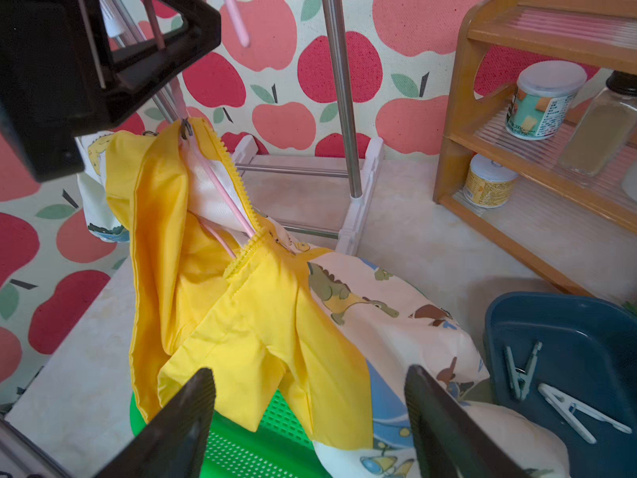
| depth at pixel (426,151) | 64.2 cm |
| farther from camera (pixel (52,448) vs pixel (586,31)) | pixel (52,448) |
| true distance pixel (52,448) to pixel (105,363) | 12.5 cm |
